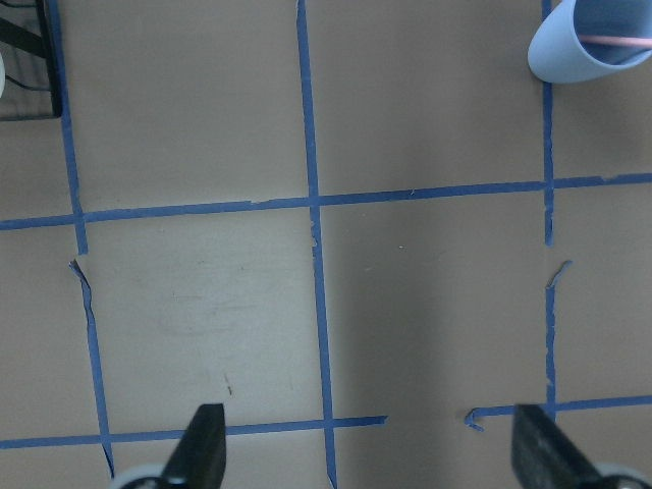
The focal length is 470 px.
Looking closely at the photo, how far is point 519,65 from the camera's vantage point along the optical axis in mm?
469

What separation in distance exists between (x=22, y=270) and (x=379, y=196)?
376mm

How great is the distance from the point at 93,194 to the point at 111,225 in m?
0.036

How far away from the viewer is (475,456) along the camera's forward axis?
51.6 centimetres

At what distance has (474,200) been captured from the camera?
0.484m

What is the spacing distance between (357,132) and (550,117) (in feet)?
0.641

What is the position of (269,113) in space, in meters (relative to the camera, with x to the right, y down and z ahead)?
(-0.059, -0.133, 0.472)

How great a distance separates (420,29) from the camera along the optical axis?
464 mm

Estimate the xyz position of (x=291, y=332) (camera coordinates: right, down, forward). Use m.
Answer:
(-0.039, 0.091, 0.498)

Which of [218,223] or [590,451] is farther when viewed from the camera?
[590,451]

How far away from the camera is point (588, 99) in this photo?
0.474 meters

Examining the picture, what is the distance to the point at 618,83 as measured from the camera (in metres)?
0.472

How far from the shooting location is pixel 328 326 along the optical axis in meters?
0.498

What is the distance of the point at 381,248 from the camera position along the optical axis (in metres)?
0.489

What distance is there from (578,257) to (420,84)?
0.242 metres
